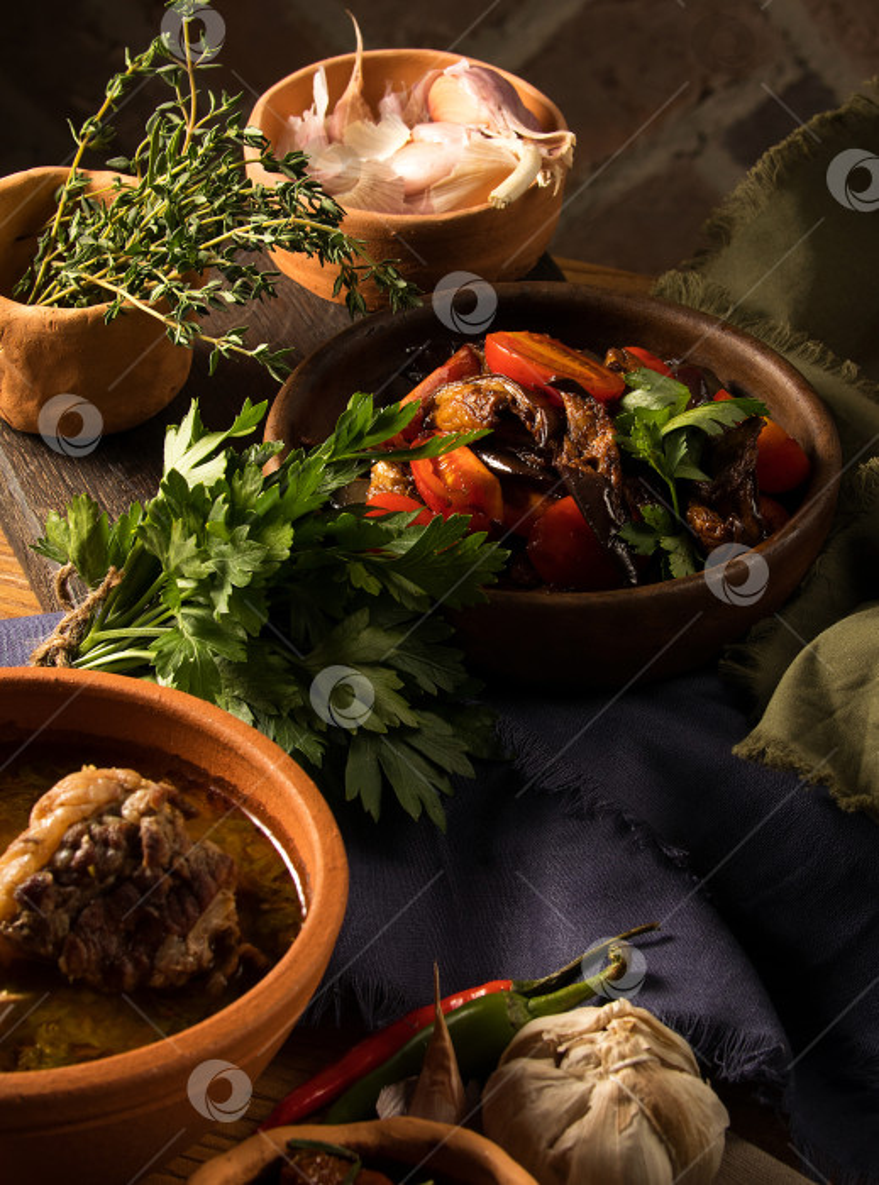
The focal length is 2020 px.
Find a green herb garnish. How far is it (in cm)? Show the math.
Pixel: (290, 605)
Opposite edges: (80, 496), (490, 716)
Span in the image = sqrt((490 - 80)**2 + (716 - 496)**2) = 465 px
Actual span ~ 14.0 cm
Depth = focal length * actual span / span in the image = 2020 * 14.0 / 465 = 60.8 cm
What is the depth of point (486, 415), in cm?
67.8
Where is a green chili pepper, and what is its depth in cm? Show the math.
Pixel: (469, 1040)
Opposite edges: (324, 1121), (622, 962)
Span in the image = sqrt((622 - 324)**2 + (1121 - 962)**2) = 338 px
Actual span ~ 9.6 cm
Depth = focal length * actual span / span in the image = 2020 * 9.6 / 338 = 57.4 cm
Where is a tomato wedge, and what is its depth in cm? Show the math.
Pixel: (549, 364)
Opposite edges: (486, 346), (624, 388)
Span in the image = sqrt((624 - 486)**2 + (388 - 346)**2) = 144 px
Actual span ~ 5.0 cm
Depth = focal length * actual span / span in the image = 2020 * 5.0 / 144 = 70.1 cm
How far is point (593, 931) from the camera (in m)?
0.605
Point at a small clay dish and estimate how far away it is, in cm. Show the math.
Pixel: (591, 617)
Opposite edges: (348, 327), (785, 596)
Span in the image = sqrt((785 - 348)**2 + (596 - 327)**2) = 513 px
Actual span ~ 17.0 cm
Depth = focal length * actual span / span in the image = 2020 * 17.0 / 513 = 66.9 cm
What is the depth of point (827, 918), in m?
0.616
